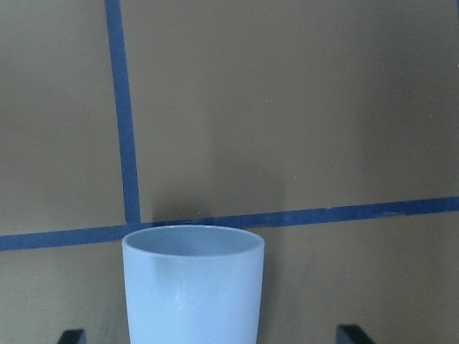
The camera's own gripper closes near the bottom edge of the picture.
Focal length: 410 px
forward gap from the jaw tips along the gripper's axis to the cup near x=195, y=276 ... 3.3 centimetres
